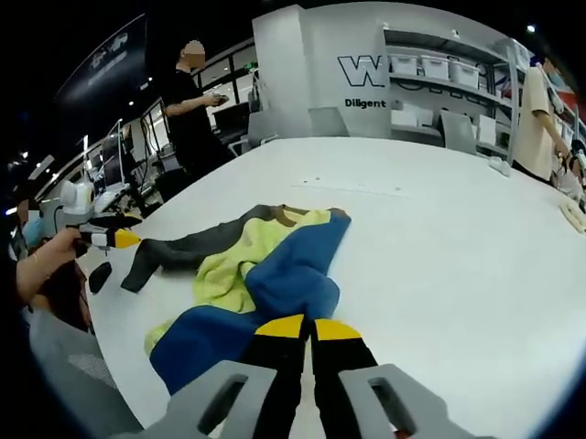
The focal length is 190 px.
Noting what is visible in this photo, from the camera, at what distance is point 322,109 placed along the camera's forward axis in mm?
1711

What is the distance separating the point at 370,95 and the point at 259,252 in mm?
2542

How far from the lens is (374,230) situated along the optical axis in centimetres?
30.4

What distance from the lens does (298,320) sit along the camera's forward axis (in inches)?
3.87

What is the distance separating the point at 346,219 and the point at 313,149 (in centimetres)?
54.4

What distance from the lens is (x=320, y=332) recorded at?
88 millimetres

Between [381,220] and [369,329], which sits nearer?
[369,329]

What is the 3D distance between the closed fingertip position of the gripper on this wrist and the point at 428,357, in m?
0.14

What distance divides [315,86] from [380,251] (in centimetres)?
253.3

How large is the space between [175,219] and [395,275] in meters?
0.52

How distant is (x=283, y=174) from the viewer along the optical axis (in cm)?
56.2

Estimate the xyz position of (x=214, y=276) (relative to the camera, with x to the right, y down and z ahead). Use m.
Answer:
(-0.120, 0.064, 0.236)

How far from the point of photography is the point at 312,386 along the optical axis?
13.6 cm

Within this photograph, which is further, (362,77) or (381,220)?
(362,77)

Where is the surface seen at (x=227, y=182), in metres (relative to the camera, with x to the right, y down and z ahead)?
(-0.249, -0.153, 0.585)

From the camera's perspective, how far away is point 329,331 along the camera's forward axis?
8.9cm

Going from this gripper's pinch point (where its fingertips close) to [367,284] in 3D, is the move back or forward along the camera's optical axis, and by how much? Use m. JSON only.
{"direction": "forward", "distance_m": 0.095}

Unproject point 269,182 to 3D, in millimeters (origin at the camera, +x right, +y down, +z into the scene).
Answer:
(-94, -130, 521)

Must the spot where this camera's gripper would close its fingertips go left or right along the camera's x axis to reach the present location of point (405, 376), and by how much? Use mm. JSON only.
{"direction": "right", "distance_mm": 24}

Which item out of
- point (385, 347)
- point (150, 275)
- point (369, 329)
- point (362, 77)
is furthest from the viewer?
point (362, 77)

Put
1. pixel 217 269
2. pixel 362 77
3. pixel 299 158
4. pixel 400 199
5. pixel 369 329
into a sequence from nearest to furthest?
pixel 369 329 < pixel 217 269 < pixel 400 199 < pixel 299 158 < pixel 362 77

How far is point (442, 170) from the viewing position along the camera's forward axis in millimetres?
482

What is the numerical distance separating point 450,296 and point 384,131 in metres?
2.50

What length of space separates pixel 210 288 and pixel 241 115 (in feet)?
10.44

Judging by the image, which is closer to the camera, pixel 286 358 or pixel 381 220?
pixel 286 358

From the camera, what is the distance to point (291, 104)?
80.83 inches

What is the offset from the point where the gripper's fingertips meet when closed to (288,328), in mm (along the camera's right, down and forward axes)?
(-19, -4, -38)
